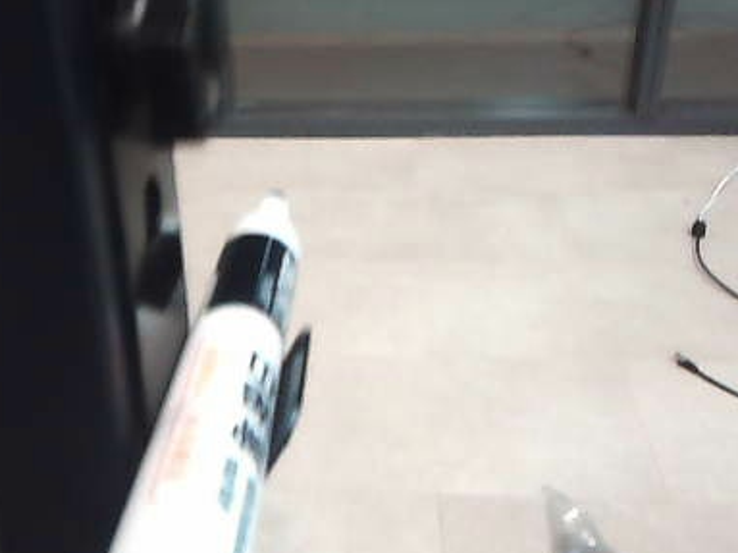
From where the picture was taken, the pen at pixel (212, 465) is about 10.4 cm away.
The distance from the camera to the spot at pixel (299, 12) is 208.2 cm.
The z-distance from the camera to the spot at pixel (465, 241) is 183.1 cm.
